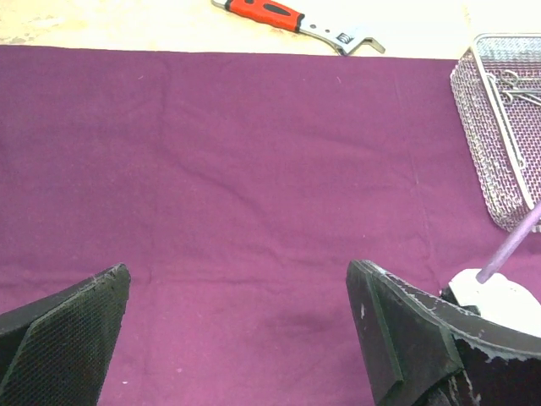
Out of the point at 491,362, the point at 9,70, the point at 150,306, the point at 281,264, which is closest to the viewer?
the point at 491,362

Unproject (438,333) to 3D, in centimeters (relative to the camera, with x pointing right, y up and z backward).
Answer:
(3.6, -2.8, -7.8)

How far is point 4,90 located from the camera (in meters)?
0.430

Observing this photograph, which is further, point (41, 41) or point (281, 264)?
point (41, 41)

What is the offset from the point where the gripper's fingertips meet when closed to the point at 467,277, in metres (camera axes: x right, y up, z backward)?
(0.147, -0.026, -0.105)

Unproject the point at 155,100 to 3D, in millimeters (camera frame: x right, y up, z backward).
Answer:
(-142, 127, -447)

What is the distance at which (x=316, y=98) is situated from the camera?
0.472 meters

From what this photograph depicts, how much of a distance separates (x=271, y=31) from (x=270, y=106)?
12.6 cm

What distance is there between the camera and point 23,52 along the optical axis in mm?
451

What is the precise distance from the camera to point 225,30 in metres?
0.499

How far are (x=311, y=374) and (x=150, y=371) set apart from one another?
158 mm

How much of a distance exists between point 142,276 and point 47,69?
0.291 metres

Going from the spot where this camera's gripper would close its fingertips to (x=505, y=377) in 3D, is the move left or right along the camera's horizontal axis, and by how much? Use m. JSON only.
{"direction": "right", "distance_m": 0.048}

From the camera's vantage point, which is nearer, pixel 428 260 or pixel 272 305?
pixel 272 305

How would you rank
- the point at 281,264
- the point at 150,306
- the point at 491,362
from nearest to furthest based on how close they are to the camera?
the point at 491,362 < the point at 150,306 < the point at 281,264

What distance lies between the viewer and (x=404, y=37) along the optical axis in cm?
52.8

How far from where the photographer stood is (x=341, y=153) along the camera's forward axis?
44.9 cm

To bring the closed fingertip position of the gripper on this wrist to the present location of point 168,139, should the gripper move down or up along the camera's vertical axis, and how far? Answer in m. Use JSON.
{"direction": "up", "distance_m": 0.101}

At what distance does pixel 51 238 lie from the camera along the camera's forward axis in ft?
1.236

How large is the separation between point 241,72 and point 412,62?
0.790 feet

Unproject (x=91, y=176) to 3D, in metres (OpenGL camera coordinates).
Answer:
(-0.202, 0.030, -0.404)

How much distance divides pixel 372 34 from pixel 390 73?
0.207 ft

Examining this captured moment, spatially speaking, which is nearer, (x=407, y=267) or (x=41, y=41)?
(x=407, y=267)

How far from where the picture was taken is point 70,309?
9.5cm

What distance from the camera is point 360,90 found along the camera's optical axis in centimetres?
48.4

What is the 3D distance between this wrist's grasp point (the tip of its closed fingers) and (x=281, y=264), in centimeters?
25.1

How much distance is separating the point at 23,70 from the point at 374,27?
18.69 inches
